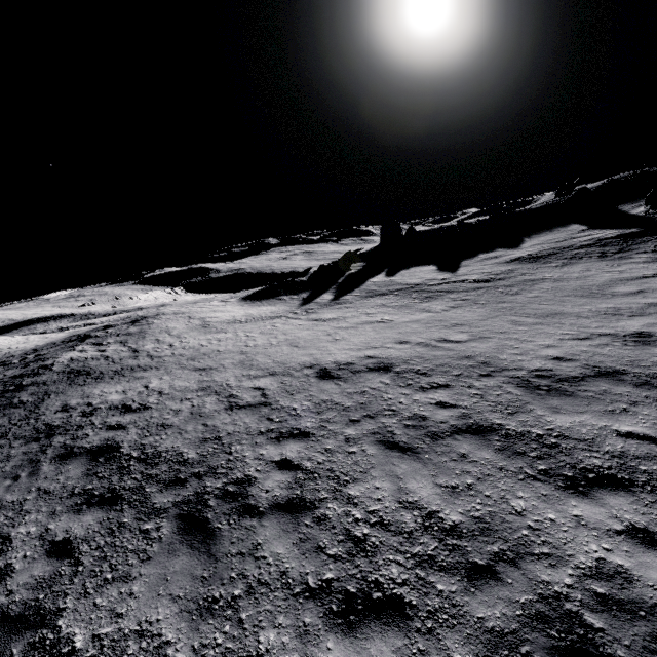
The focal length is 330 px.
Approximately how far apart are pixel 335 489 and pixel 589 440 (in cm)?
495

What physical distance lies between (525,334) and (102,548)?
13.1 meters

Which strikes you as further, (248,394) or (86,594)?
(248,394)

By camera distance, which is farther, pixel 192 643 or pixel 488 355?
pixel 488 355

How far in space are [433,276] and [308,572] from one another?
82.3 ft

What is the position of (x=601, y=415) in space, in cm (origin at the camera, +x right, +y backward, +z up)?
(573, -691, -182)

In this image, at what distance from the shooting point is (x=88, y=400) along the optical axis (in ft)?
38.5

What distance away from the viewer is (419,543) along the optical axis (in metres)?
4.94

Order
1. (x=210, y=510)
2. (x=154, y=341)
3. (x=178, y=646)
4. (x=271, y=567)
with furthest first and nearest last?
(x=154, y=341) → (x=210, y=510) → (x=271, y=567) → (x=178, y=646)

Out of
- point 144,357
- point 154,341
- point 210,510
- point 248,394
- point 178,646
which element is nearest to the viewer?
point 178,646

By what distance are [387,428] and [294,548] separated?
3.37 m

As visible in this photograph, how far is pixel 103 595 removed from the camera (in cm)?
490

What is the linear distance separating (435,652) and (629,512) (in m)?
3.54

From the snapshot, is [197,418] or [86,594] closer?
[86,594]

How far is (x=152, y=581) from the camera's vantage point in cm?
500

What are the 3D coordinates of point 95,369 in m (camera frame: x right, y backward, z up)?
(-10.52, -14.86, -1.83)

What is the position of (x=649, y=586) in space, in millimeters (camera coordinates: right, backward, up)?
(3851, -3943, -3099)

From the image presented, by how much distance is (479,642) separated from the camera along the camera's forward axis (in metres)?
3.76

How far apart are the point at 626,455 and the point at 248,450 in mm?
7393

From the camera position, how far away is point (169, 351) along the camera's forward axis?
634 inches

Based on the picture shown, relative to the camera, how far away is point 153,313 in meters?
26.6

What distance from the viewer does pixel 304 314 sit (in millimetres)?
21453

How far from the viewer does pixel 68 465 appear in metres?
8.08
